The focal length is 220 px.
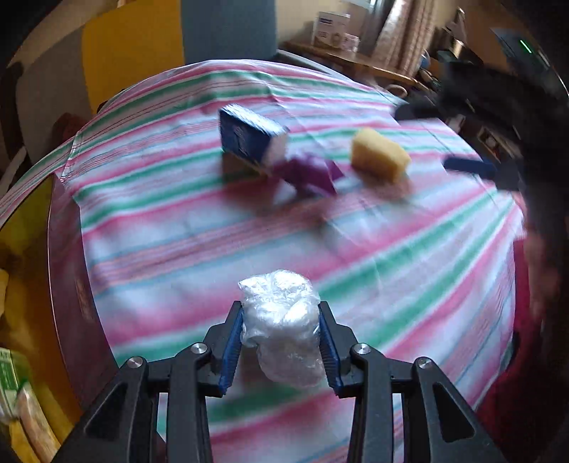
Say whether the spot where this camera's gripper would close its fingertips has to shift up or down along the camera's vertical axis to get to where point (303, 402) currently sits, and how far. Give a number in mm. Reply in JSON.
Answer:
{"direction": "down", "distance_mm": 57}

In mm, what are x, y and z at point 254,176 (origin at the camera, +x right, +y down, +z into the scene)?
(-24, -68, 199)

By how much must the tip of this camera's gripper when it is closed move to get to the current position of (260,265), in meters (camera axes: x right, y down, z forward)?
(-0.013, -0.023, 0.023)

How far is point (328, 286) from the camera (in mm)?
150

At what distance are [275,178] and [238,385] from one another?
17.4 cm

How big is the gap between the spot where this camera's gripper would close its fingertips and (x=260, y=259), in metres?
0.039

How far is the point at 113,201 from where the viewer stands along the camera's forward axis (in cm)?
16.3

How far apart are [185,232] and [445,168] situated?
0.820 feet

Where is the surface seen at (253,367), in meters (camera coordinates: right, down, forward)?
(-0.016, 0.070, 0.116)

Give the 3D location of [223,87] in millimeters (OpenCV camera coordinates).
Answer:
(-85, -247, 261)

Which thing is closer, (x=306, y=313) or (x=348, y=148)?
(x=306, y=313)

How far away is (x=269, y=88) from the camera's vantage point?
0.947 feet

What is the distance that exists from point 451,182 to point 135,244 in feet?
1.351

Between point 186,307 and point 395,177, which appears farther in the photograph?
point 395,177

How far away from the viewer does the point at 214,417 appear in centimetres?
9.7

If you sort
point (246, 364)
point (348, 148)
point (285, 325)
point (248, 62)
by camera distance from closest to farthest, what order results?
point (285, 325) < point (246, 364) < point (348, 148) < point (248, 62)

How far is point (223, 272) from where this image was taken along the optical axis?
147mm

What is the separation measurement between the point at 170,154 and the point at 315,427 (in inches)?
11.00

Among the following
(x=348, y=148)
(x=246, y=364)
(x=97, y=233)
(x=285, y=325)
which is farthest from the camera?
(x=348, y=148)

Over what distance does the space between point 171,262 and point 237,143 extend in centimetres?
12.2

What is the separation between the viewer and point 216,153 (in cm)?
21.3

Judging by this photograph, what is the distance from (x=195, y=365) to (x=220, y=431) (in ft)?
0.239

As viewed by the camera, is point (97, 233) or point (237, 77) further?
point (237, 77)

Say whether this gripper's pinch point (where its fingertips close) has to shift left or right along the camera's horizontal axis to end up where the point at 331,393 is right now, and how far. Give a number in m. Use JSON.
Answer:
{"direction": "right", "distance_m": 0.032}

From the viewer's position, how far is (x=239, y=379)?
0.365 feet

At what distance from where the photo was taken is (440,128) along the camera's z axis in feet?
1.292

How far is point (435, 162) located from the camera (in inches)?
10.88
